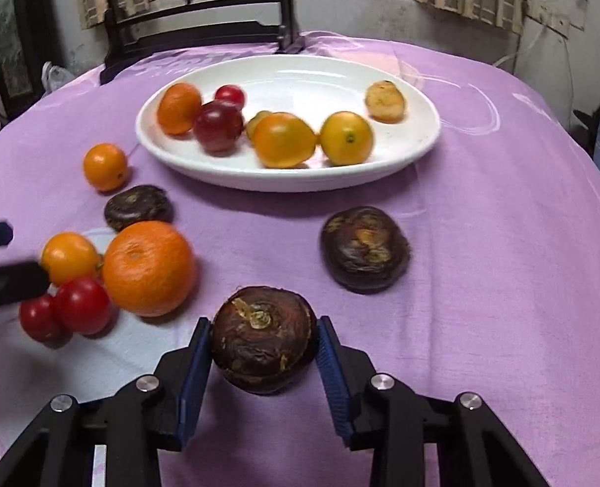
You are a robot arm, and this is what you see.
(1) From point (294, 79), how far is point (446, 152) in mm?
Solution: 186 millimetres.
(2) From point (66, 365), how far is point (77, 229) in mm?
Solution: 103 millimetres.
(3) From point (201, 429), how far is point (228, 24) in mm?
Solution: 529 millimetres.
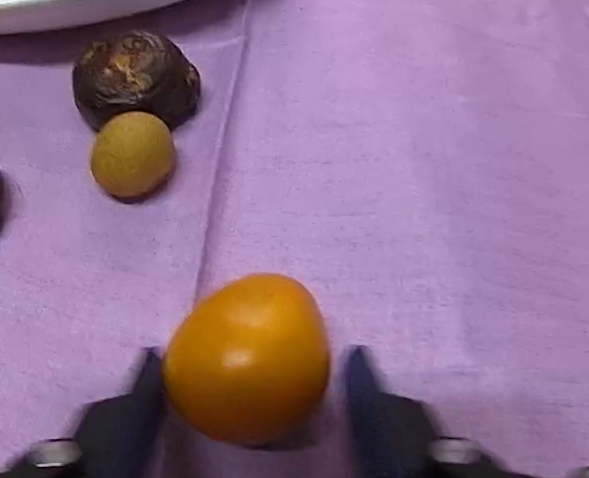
(4) From point (310, 409), how far is point (152, 177) in mm?
Solution: 85 millimetres.
(5) From point (270, 343), how far is point (481, 359) in mm?
Solution: 69 millimetres.
(6) From point (121, 111), how far is point (413, 358) in mm?
Solution: 120 millimetres.
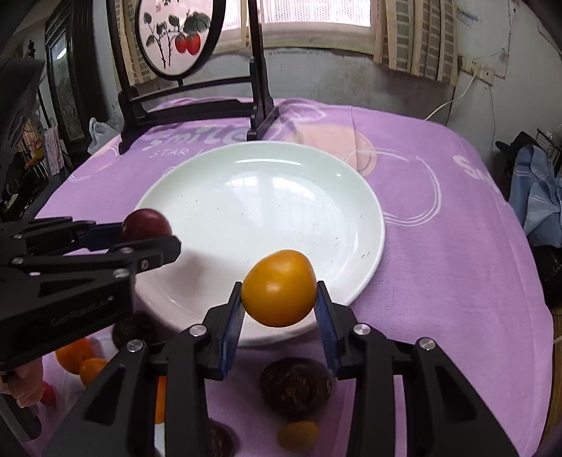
(7) From point (294, 76), how far is point (194, 79) in mm?
Solution: 503 millimetres.
(8) From point (350, 411), how far is point (233, 115) in mm?
Solution: 455 millimetres.
(9) From point (221, 93), how far is point (135, 203) in mm?
Solution: 891 millimetres.
